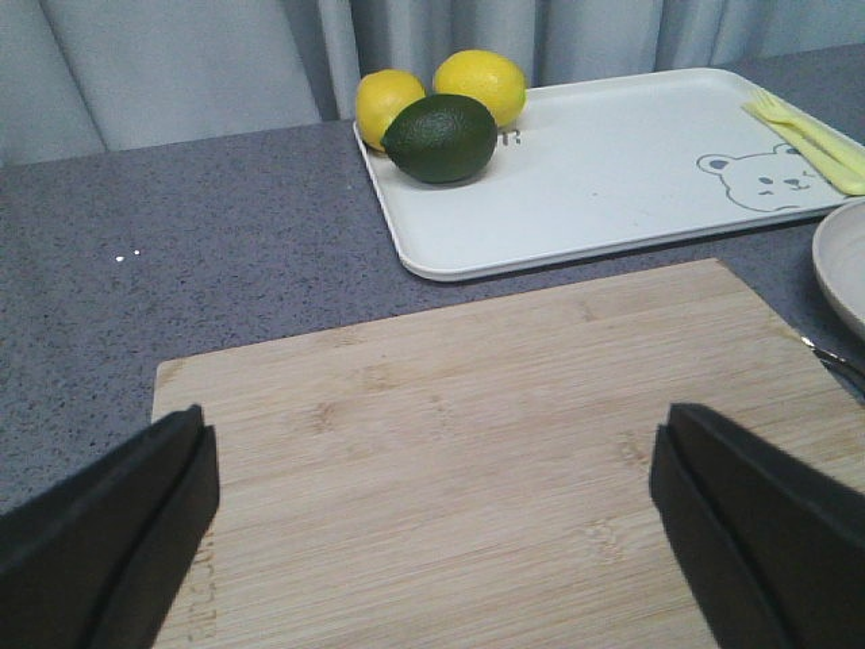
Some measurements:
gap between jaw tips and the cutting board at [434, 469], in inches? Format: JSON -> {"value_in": 6.9}
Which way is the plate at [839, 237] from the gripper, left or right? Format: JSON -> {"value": "right"}
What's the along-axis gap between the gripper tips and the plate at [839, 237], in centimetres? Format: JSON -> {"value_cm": 29.8}
